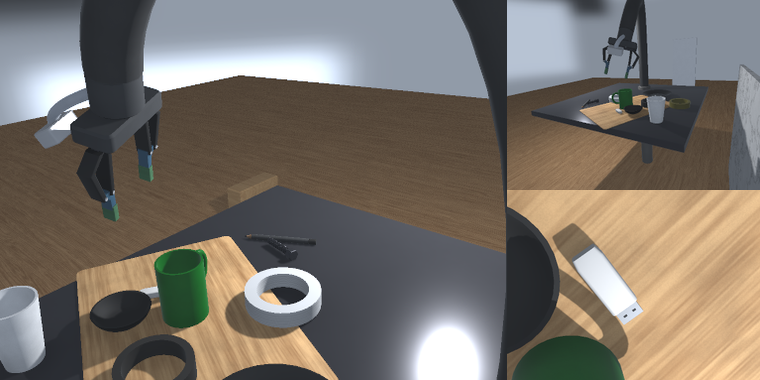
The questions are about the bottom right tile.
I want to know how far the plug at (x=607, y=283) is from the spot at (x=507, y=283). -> 5.3 centimeters
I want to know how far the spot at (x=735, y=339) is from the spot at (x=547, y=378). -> 12.6 centimeters
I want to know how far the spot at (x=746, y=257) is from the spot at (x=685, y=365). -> 8.0 centimeters
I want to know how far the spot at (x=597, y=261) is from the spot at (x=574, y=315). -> 3.9 centimeters
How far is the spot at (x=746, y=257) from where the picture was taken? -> 27.6 centimeters
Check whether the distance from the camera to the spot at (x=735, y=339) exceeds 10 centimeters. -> yes
